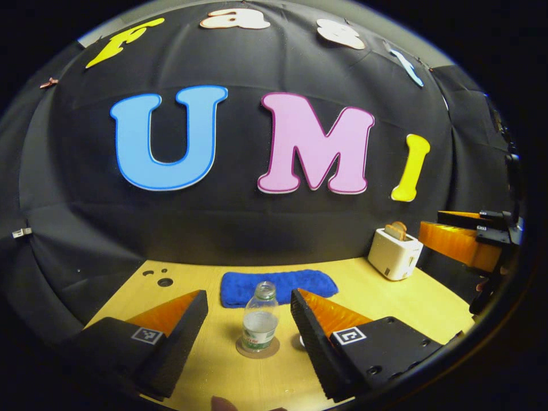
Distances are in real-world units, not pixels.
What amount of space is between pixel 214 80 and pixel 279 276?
730 millimetres

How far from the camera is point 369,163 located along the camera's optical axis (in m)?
0.551

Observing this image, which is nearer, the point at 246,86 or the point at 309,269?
the point at 246,86

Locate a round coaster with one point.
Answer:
(257,354)

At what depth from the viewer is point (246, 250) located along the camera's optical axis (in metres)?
0.582

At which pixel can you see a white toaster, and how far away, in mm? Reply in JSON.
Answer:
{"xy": [394, 254], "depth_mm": 553}

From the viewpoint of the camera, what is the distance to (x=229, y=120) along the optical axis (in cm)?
42.8

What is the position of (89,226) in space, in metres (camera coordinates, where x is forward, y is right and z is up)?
(0.420, -0.693, -0.089)

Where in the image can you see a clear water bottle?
(259,324)

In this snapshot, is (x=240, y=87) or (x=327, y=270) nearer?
(x=240, y=87)

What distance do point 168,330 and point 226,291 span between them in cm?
46.3

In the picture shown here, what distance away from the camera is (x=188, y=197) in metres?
0.472

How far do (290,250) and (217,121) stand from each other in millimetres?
513

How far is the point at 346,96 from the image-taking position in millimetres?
464

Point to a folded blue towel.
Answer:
[279, 283]

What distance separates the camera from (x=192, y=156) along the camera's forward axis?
43.0 cm

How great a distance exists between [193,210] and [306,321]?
47.2cm

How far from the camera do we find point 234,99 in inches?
16.22

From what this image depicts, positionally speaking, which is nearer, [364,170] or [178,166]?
[178,166]

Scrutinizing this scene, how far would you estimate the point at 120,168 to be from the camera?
392mm

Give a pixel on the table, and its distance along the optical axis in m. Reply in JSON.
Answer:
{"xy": [359, 286], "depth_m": 0.545}

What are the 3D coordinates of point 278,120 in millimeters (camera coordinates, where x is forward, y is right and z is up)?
(451, 20, 262)
